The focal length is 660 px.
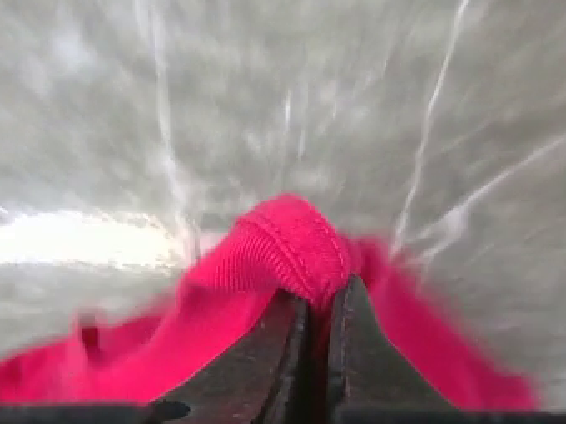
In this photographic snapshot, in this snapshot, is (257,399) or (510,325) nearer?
(257,399)

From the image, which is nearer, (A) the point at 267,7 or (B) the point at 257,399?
(B) the point at 257,399

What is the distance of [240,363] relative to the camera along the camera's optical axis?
94 mm

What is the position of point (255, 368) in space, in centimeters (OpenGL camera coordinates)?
(-0.4, -2.2, -9.2)

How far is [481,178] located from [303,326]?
25.3 centimetres

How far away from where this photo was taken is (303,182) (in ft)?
1.111

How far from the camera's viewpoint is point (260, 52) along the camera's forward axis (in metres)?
0.345

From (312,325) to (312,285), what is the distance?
0.66 inches

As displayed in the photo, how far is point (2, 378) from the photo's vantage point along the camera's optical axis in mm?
325

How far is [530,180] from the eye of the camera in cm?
34.0

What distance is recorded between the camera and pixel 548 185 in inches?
13.36

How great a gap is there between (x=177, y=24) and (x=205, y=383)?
29.0 centimetres

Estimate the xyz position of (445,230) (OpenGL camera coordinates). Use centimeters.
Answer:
(8.5, -1.0, -33.7)

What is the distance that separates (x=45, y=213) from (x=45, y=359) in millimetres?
71

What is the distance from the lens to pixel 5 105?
1.122 ft

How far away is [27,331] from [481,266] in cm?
23.0

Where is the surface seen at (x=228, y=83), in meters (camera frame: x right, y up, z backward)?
(-0.027, 0.066, -0.344)

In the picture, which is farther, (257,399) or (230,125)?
(230,125)

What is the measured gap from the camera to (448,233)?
337 millimetres

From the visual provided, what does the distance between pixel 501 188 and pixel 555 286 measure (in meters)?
0.059

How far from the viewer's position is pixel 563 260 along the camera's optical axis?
33.6cm
